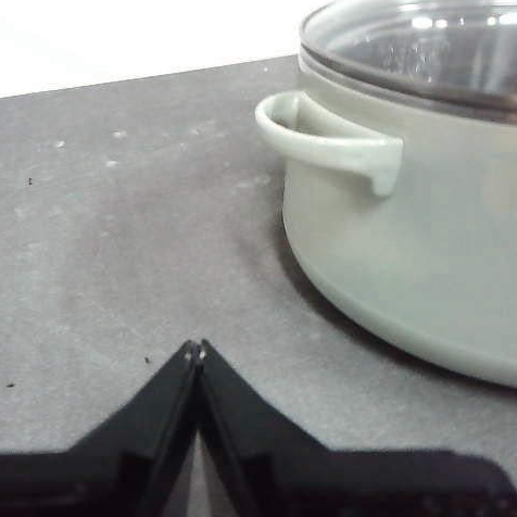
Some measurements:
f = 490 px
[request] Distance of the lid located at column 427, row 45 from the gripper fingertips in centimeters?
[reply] 28.8 centimeters
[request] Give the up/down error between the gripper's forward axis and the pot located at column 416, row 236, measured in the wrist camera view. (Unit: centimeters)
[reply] Up: 0.8 centimeters
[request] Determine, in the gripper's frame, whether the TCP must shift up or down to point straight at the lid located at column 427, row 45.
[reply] Up
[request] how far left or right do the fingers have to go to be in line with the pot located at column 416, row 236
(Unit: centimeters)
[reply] Right: 9.1 centimeters
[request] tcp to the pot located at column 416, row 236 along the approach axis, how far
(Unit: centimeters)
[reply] 7.9 centimeters
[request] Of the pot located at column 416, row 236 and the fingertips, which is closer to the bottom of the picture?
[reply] The fingertips
